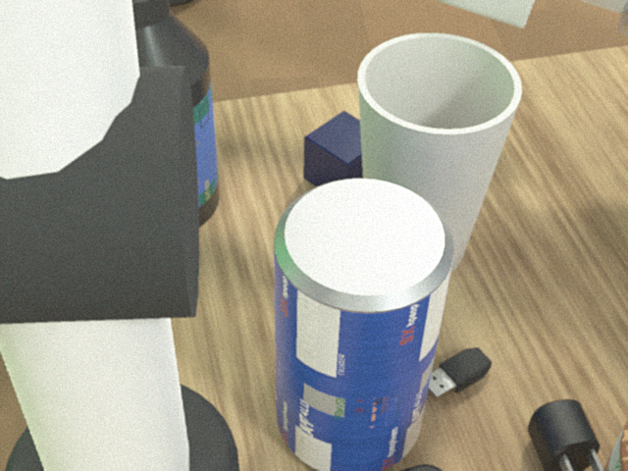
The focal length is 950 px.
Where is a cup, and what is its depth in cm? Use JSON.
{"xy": [442, 100], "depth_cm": 47.1}
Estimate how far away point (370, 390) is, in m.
0.359
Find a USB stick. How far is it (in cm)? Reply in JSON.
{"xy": [458, 373], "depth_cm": 44.0}
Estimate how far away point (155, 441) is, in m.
0.326
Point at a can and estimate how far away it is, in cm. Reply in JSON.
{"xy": [357, 321], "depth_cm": 32.8}
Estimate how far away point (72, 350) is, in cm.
27.3
